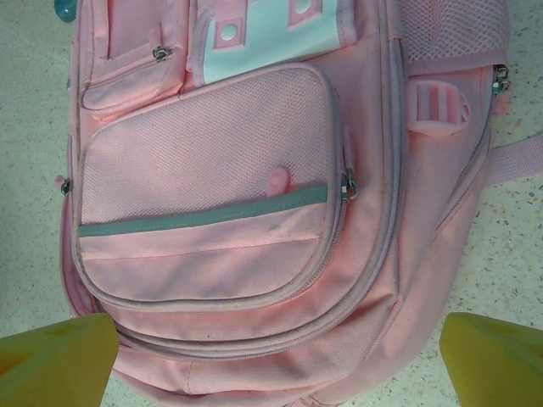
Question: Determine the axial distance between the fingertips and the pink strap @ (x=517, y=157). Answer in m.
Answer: about 0.155 m

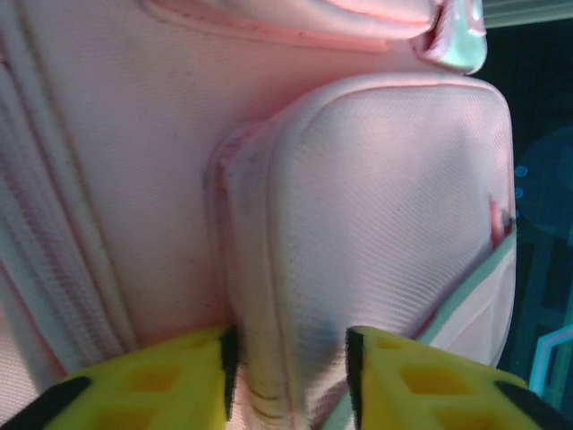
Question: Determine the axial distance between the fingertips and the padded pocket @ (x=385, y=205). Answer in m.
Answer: about 0.046 m

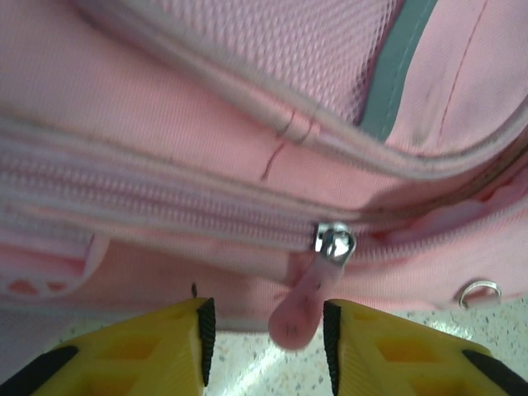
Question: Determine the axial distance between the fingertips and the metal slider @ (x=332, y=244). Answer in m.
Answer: about 0.010 m

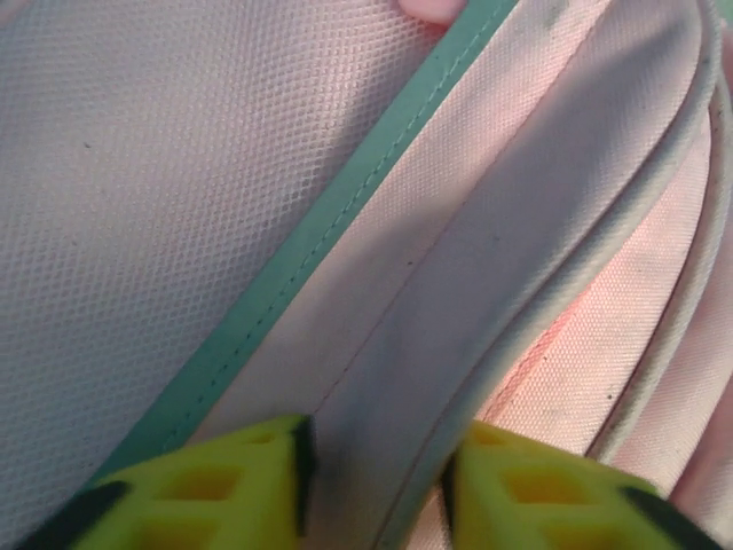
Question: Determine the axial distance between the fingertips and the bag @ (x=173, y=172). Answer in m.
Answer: about 0.019 m

